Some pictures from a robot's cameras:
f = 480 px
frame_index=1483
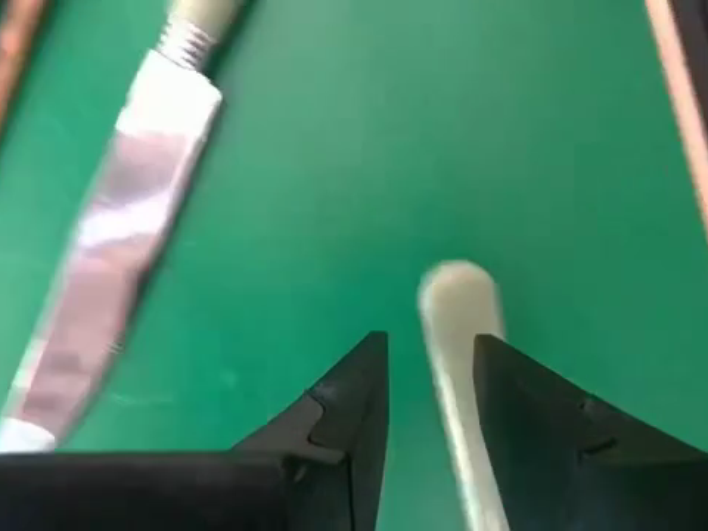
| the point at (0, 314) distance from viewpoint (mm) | 133 |
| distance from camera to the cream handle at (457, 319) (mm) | 126 |
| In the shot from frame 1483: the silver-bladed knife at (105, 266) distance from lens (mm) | 132 |
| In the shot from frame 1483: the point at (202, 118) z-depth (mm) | 130 |
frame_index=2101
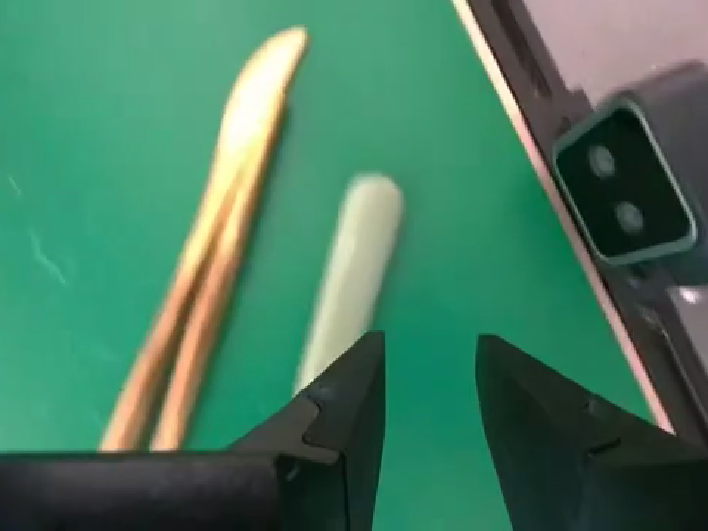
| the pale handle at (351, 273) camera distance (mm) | 159 |
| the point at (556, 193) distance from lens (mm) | 164 |
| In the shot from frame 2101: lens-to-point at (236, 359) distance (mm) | 159 |
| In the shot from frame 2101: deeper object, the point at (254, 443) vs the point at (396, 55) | point at (396, 55) |
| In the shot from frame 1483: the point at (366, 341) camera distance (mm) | 100 |
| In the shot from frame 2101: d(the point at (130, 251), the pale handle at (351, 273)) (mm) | 73 |
